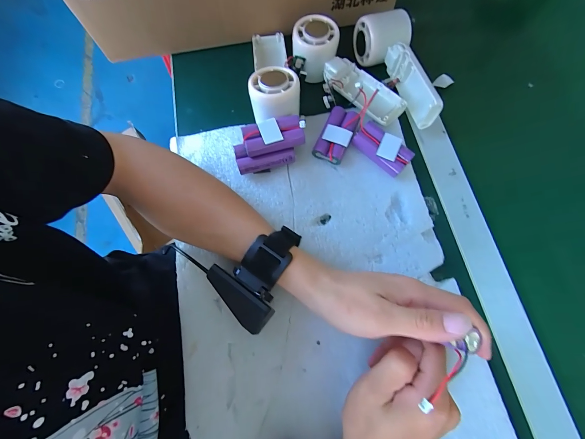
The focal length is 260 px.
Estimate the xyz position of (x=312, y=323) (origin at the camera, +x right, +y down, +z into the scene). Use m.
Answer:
(0.020, 0.104, 0.263)

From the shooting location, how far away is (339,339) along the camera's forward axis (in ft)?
0.845

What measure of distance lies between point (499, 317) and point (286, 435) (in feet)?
0.776

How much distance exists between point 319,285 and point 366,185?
0.494 ft

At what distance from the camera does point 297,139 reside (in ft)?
0.958

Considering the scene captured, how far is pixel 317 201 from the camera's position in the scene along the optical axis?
0.993 ft

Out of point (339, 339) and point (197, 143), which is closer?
point (339, 339)

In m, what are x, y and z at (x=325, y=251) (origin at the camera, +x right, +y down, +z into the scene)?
(0.035, 0.035, 0.285)

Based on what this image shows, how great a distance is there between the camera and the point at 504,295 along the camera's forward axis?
0.918 ft

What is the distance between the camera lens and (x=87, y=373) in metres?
0.226

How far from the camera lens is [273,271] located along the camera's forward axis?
0.221 metres

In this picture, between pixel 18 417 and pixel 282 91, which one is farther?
pixel 282 91

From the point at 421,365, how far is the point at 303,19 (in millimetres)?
382

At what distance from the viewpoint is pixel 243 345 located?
0.256 m

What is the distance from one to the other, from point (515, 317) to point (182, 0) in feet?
1.699

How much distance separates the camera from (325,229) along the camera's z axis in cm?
29.2

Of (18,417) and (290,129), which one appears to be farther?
(290,129)

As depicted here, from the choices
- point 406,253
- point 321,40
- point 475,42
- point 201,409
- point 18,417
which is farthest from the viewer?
point 475,42

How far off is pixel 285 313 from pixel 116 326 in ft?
0.526

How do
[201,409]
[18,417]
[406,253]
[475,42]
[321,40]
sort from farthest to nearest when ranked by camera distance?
[475,42], [321,40], [406,253], [201,409], [18,417]

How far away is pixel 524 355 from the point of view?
0.258m

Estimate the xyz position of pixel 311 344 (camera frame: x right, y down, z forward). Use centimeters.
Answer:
(1.8, 12.2, 25.7)

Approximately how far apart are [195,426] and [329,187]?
26.6 cm
